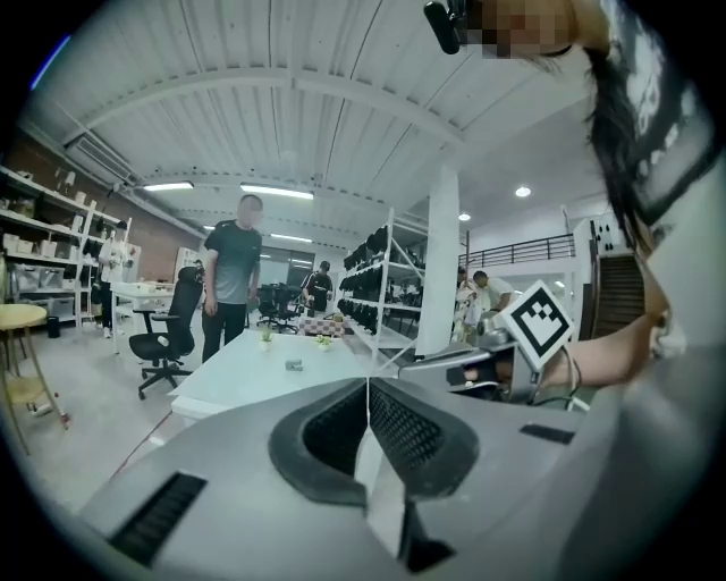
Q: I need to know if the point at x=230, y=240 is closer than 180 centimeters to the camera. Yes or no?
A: Yes
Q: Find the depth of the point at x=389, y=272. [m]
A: Looks like 2.094 meters.
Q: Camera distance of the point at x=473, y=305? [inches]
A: 65.4 inches.
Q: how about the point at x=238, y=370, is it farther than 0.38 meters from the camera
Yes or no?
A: Yes
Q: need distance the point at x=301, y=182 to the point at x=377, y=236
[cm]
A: Approximately 211.0 centimeters.
